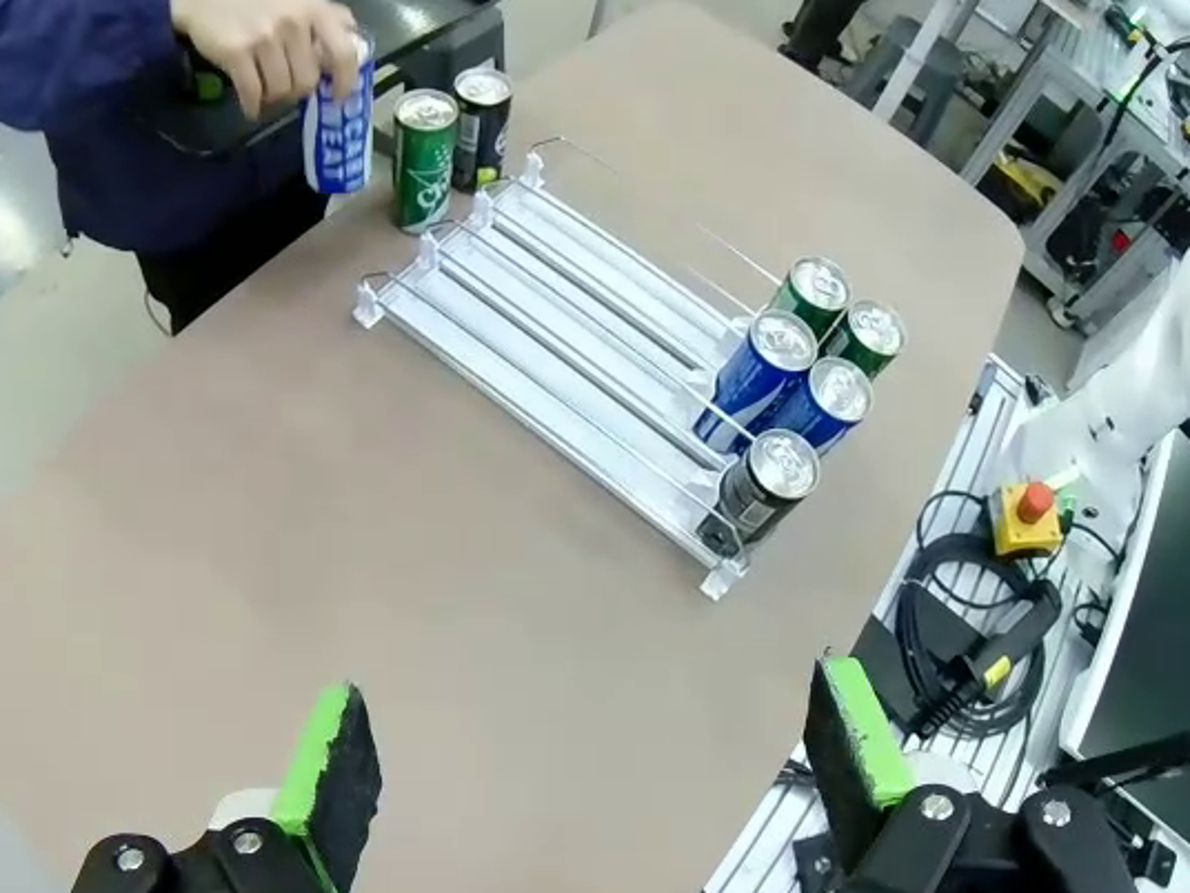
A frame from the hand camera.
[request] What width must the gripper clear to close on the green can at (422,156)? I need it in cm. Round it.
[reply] Around 5 cm.
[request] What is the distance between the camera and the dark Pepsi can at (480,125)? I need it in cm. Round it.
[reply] Around 66 cm.
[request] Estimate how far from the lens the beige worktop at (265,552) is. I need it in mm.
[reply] Around 570 mm.
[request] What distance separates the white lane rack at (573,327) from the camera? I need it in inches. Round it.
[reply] Around 27 in.
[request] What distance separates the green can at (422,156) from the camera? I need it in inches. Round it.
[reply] Around 25 in.
